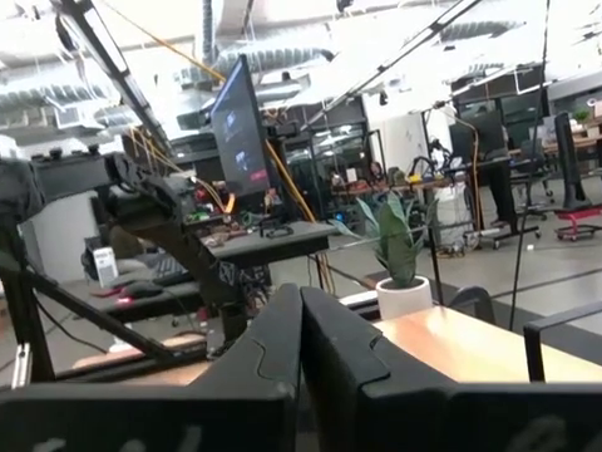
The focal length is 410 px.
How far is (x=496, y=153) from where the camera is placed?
4.387 m

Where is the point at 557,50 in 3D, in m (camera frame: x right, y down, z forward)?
(2.932, -2.012, 4.918)

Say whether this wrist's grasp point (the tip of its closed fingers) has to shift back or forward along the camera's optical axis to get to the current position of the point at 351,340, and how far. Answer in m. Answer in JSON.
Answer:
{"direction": "back", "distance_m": 0.037}

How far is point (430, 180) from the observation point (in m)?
4.498

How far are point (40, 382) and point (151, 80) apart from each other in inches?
158.52

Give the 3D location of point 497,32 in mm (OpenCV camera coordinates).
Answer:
(2268, -2255, 4919)

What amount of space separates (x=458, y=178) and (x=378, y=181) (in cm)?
91.3

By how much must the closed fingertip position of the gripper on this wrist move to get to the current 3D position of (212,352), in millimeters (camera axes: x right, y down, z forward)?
(-164, 212, 624)

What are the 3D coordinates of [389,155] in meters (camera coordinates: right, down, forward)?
(1.039, -0.845, 4.963)

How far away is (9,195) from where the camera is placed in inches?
11.95

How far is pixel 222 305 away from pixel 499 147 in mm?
4356

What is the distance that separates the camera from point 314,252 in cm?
115.8

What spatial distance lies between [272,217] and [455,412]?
1512 millimetres

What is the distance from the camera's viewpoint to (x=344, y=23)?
4.509 m

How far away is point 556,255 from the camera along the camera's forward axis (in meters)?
3.623

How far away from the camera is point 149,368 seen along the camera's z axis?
2.389ft

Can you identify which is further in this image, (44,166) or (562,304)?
(562,304)

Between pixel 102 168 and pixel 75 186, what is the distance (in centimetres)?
4.4

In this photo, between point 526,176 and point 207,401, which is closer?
point 207,401

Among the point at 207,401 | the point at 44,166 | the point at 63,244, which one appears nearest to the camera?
the point at 207,401

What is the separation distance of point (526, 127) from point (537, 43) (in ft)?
3.561

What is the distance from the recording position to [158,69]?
4039 mm

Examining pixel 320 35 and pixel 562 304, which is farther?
pixel 320 35

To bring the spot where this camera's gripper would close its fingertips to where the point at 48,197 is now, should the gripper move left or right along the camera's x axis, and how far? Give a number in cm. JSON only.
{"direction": "left", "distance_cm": 24.1}

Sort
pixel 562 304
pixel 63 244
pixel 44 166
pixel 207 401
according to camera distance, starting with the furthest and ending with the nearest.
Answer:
pixel 63 244, pixel 562 304, pixel 44 166, pixel 207 401

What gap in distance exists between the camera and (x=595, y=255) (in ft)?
11.265

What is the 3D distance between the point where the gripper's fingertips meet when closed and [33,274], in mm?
742
